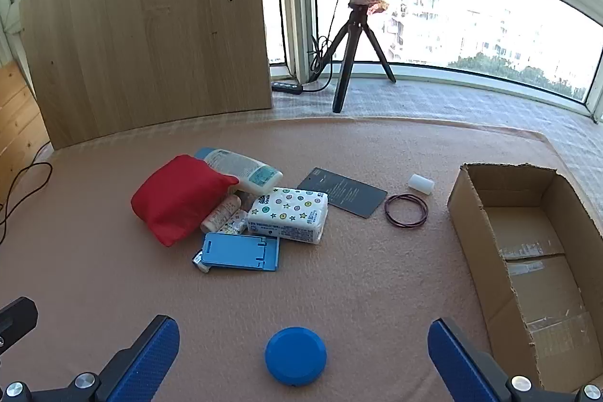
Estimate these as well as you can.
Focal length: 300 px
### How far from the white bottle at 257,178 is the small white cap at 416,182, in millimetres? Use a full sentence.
The vector from the small white cap at 416,182 to the white bottle at 257,178 has a length of 189 millimetres.

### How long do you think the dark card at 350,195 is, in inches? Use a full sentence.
Tip to tip, the dark card at 350,195 measures about 3.7 inches.

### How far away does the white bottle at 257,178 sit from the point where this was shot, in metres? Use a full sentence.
The range from the camera to the white bottle at 257,178 is 0.309 metres.

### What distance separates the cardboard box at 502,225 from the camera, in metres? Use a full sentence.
Looking through the camera, the cardboard box at 502,225 is about 0.296 metres away.

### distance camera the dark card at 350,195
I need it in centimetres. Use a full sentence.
The estimated depth of the dark card at 350,195 from the camera is 34.0 centimetres.

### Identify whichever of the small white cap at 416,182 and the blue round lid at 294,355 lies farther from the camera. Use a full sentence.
Of the small white cap at 416,182 and the blue round lid at 294,355, the one with the larger depth is the small white cap.

